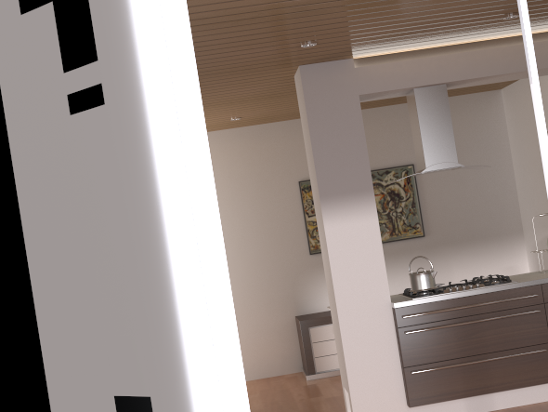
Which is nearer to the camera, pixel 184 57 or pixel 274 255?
pixel 184 57

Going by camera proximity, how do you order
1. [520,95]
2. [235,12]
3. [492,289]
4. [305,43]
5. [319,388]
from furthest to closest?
[520,95] > [319,388] > [492,289] > [305,43] > [235,12]

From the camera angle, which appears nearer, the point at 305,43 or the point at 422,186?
the point at 305,43

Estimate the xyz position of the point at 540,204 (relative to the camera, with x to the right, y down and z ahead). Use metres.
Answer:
(2.75, -0.02, 8.46)

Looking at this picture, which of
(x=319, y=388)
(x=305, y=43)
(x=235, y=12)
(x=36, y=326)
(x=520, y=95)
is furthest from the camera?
(x=520, y=95)

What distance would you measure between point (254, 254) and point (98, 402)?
6435mm

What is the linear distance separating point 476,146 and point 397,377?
12.7ft

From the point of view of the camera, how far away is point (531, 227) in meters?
8.78

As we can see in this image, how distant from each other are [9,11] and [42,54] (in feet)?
0.51

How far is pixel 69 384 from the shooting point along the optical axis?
2411mm

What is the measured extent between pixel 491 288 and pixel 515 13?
6.34ft

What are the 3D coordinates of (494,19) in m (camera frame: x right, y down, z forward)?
(1.45, -1.22, 5.42)

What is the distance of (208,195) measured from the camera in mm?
2486

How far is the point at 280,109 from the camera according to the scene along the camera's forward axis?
8.00 meters

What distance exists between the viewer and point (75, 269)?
2.42 metres

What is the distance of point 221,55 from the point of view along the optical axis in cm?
525

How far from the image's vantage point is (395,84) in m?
6.02

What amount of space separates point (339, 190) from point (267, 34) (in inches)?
58.6

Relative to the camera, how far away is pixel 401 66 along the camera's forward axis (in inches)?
237

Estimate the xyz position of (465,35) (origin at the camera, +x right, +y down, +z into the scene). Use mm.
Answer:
(1352, -1197, 5820)

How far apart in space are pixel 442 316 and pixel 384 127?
350 cm

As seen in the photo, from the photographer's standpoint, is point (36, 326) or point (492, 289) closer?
point (36, 326)

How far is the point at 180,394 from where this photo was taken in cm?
243
